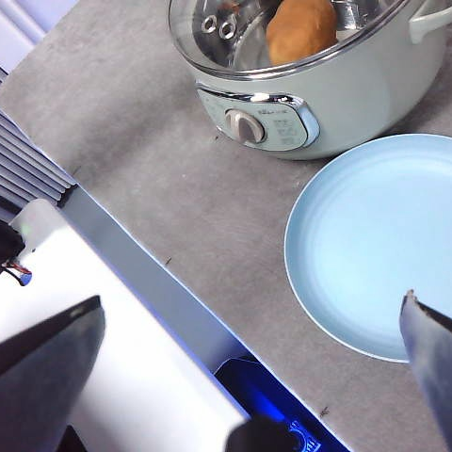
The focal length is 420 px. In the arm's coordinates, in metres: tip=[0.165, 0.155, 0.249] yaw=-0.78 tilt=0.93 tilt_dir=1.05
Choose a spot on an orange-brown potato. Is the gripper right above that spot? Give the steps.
Orange-brown potato: at (301, 28)
Spot straight below the gripper: (351, 405)
Gap right in the picture ≈ 0.002 m
Gap up in the picture ≈ 0.301 m
Picture right, in the arm's axes = (cos(yaw), sin(yaw)) = (cos(-0.78), sin(-0.78)) = (0.711, -0.703)
Picture up, in the arm's axes = (-sin(yaw), cos(yaw)) = (0.703, 0.711)
Move = gap right · picture right + gap up · picture up = 0.002 · (0.711, -0.703) + 0.301 · (0.703, 0.711) = (0.213, 0.213) m
Goal = tip + move = (0.165, 0.155) + (0.213, 0.213) = (0.378, 0.368) m
Length of the move = √(0.213² + 0.213²) = 0.301 m
Lined up (within 0.02 m)? 0.301 ≥ 0.02, so no
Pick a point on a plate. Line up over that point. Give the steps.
Plate: at (426, 214)
Spot straight below the gripper: (351, 405)
Gap right in the picture ≈ 0.082 m
Gap up in the picture ≈ 0.150 m
Picture right, in the arm's axes = (cos(yaw), sin(yaw)) = (cos(-0.78), sin(-0.78)) = (0.711, -0.703)
Picture up, in the arm's axes = (-sin(yaw), cos(yaw)) = (0.703, 0.711)
Move = gap right · picture right + gap up · picture up = 0.082 · (0.711, -0.703) + 0.150 · (0.703, 0.711) = (0.164, 0.049) m
Goal = tip + move = (0.165, 0.155) + (0.164, 0.049) = (0.329, 0.204) m
Length of the move = √(0.164² + 0.049²) = 0.171 m
Lined up before moving (within 0.02 m)? 0.171 ≥ 0.02, so no
